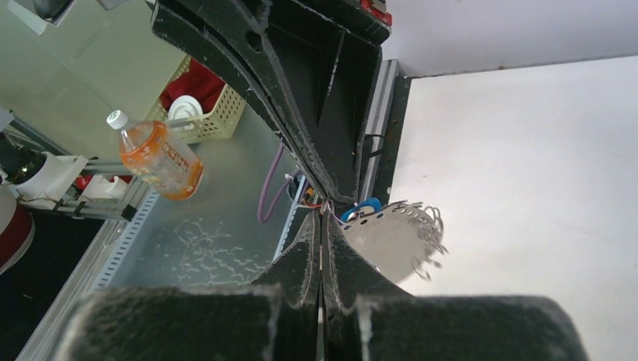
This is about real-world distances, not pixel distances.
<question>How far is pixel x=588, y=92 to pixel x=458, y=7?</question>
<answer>9.8 inches</answer>
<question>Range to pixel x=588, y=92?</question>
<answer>20.4 inches</answer>
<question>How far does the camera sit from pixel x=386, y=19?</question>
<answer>6.5 inches</answer>
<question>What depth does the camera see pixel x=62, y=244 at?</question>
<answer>32.1 inches</answer>
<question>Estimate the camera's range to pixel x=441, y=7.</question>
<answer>23.8 inches</answer>
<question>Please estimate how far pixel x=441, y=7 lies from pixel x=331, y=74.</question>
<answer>21.7 inches</answer>
